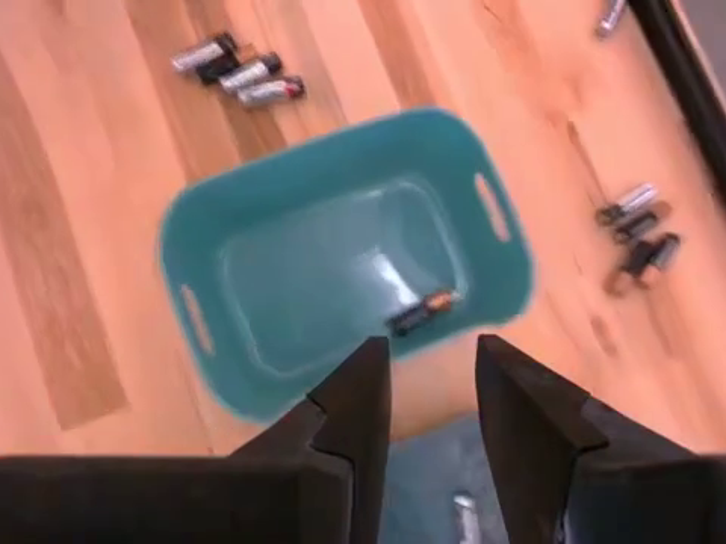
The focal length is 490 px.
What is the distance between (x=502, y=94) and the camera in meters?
0.397

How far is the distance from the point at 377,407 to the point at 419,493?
0.984ft

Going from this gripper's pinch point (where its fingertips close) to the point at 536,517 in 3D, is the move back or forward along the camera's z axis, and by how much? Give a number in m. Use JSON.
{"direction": "back", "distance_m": 0.036}

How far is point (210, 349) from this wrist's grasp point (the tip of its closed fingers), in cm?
21.5

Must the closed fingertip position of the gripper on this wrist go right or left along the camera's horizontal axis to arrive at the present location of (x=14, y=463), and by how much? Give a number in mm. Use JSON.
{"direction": "left", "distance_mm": 40}

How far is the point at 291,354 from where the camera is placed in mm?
350

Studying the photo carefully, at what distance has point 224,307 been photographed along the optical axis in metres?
0.347

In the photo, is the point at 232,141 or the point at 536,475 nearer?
the point at 536,475

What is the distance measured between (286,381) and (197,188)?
0.142 metres

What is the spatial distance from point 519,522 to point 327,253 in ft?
0.968

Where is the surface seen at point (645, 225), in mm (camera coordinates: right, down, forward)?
(220, -36, 374)

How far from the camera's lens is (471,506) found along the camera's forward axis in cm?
34.1

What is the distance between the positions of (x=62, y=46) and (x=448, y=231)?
1.073 feet

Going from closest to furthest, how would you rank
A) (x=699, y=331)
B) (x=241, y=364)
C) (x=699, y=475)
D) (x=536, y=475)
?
(x=699, y=475) → (x=536, y=475) → (x=241, y=364) → (x=699, y=331)

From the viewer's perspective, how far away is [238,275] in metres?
0.358

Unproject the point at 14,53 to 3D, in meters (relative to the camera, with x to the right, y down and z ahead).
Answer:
(-0.263, -0.165, 0.378)

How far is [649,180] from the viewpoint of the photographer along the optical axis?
393 millimetres

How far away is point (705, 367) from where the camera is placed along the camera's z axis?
0.371 meters

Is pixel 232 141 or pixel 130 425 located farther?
pixel 232 141

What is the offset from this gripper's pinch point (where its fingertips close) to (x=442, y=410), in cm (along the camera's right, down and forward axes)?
(4.4, 8.1, 24.6)

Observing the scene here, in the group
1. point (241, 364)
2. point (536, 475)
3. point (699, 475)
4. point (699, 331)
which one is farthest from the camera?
point (699, 331)

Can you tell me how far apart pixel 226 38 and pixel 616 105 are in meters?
0.319

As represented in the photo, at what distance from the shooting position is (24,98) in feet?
1.225

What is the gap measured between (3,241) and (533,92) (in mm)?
417

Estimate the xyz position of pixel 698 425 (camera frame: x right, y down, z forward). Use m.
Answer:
(0.257, 0.118, 0.364)

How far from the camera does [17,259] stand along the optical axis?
0.355 m
